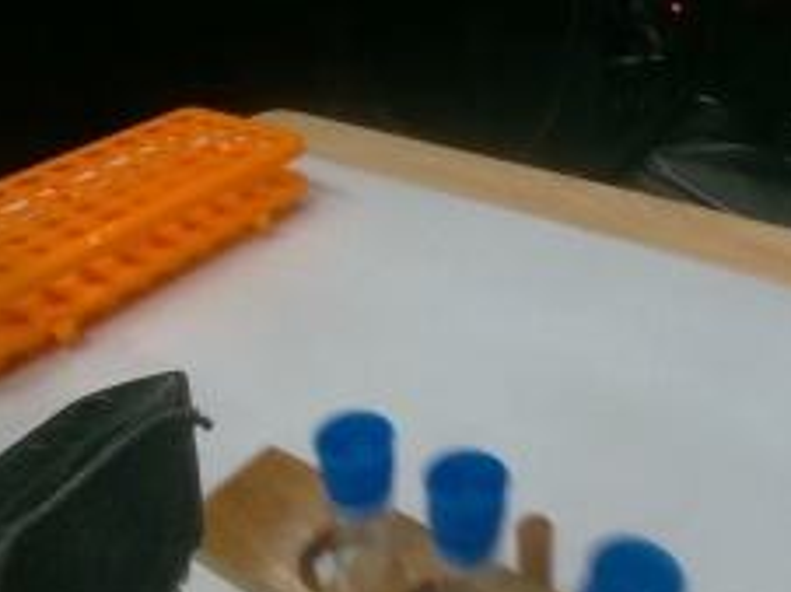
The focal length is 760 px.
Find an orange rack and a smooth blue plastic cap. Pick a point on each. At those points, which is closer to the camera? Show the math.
Orange rack: at (78, 229), depth ≈ 40.5 cm
Smooth blue plastic cap: at (351, 439), depth ≈ 15.4 cm
Compare the depths: 15.4 < 40.5
Answer: smooth blue plastic cap
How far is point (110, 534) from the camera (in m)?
0.070
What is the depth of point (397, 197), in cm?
51.3
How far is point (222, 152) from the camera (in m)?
0.478
